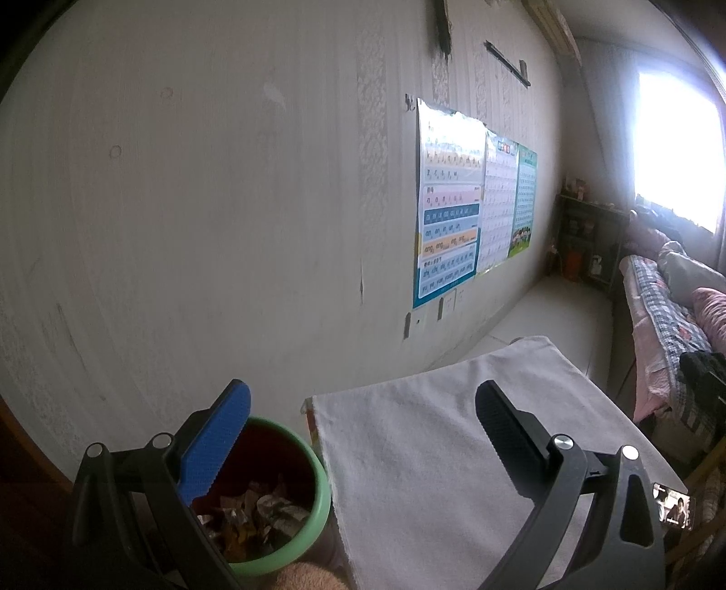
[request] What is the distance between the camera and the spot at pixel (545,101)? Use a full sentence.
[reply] The range from the camera to the spot at pixel (545,101) is 117.1 cm.
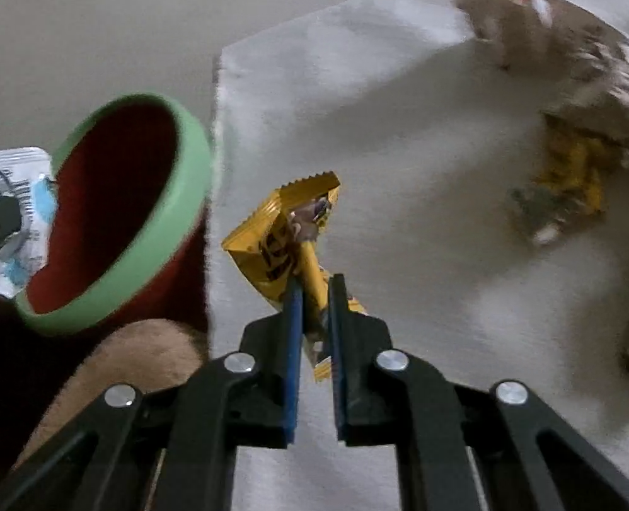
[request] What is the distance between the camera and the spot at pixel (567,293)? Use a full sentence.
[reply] The range from the camera to the spot at pixel (567,293) is 17.7 cm.
